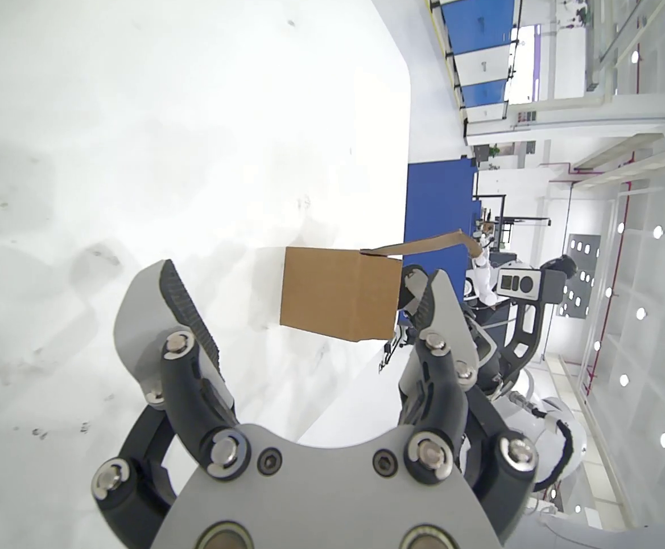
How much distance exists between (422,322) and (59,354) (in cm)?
17.0

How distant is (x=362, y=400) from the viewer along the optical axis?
2.62 metres

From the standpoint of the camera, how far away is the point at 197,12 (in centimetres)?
16.2

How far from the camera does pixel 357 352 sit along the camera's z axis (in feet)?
1.56

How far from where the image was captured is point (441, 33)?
379.1cm

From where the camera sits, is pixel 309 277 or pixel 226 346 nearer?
pixel 226 346

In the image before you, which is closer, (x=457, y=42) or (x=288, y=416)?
(x=288, y=416)

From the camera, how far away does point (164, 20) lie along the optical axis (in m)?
0.15

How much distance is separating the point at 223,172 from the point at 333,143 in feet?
0.59

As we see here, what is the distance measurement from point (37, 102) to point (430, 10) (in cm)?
475.0

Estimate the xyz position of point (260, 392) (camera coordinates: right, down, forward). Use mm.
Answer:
(-70, 114, 261)

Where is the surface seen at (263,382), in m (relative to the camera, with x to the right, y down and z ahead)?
(-0.068, 0.105, 0.263)

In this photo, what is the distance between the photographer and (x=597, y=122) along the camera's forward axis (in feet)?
16.63

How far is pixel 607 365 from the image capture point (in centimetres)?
593.2

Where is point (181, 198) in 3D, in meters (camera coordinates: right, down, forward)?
(-0.098, -0.049, 0.171)

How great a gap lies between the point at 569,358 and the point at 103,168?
28.908 feet

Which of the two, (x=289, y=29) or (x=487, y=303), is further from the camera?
(x=487, y=303)

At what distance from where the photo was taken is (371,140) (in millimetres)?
431

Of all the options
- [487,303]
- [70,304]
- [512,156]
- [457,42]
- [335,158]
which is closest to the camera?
[70,304]

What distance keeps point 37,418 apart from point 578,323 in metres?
8.50

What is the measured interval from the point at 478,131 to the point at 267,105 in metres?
7.50

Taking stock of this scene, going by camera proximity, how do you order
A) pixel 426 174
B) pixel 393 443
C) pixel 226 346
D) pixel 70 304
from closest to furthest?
1. pixel 393 443
2. pixel 70 304
3. pixel 226 346
4. pixel 426 174

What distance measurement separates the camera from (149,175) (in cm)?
15.2
